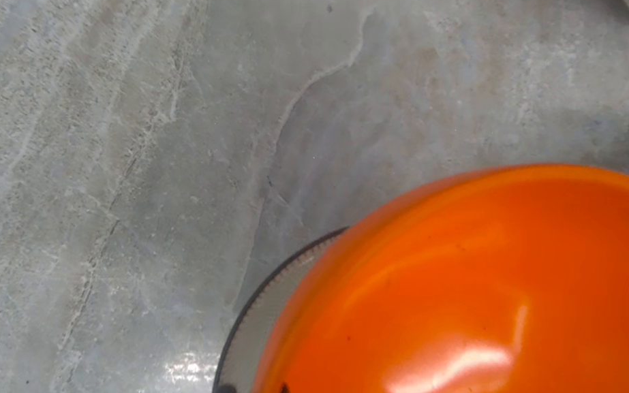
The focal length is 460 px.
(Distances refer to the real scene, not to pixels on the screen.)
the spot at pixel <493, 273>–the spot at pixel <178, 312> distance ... 4.9 inches
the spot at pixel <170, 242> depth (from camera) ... 7.5 inches
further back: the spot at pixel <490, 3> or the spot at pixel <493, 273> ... the spot at pixel <490, 3>
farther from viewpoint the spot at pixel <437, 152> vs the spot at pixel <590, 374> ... the spot at pixel <437, 152>
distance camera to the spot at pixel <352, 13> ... 7.6 inches
